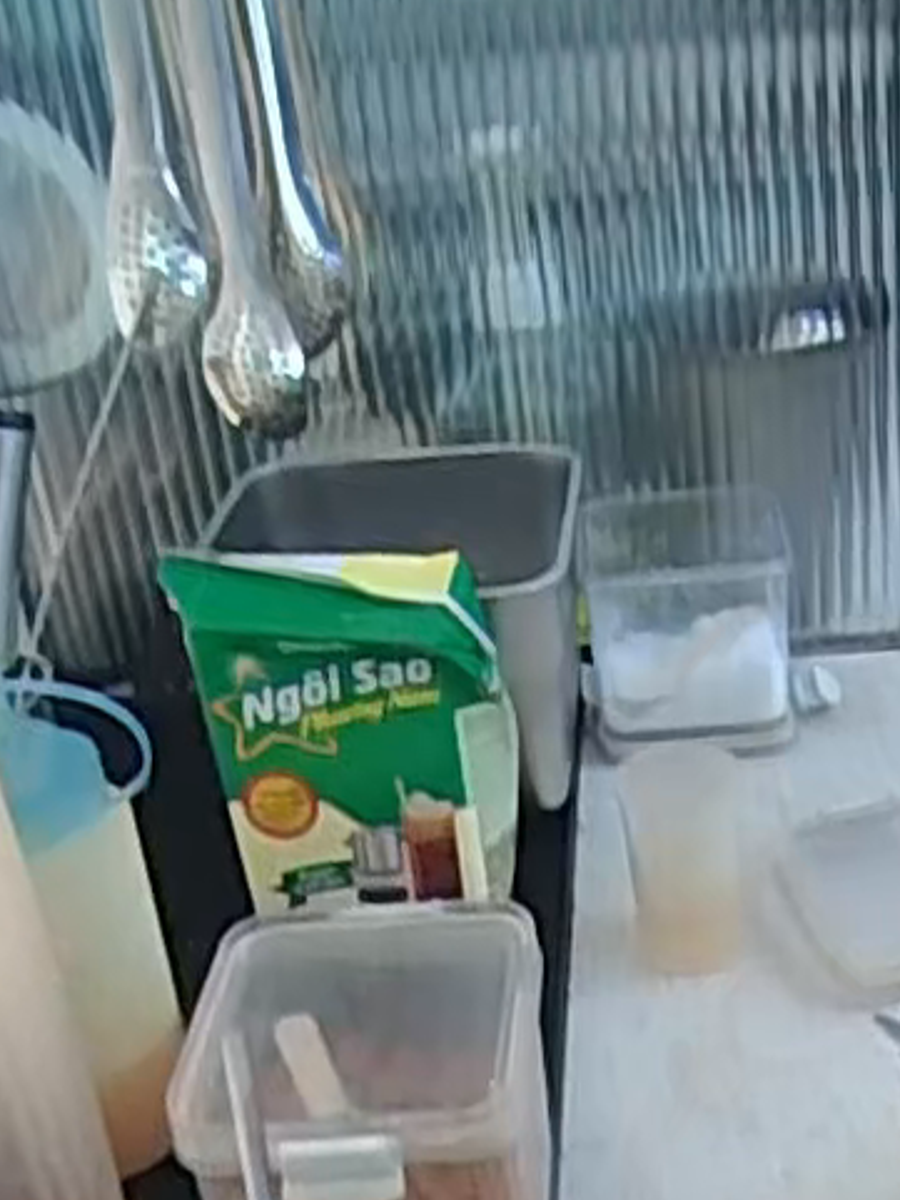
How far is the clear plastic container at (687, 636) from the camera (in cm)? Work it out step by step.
Edge pixels: (687, 490), (687, 741)
True span ~ 13.1 cm
Span in pixels = 741 - 490 = 251 px
Focal length ~ 1700 px
Depth = focal length * true span / span in pixels = 1700 * 13.1 / 251 = 88.7 cm
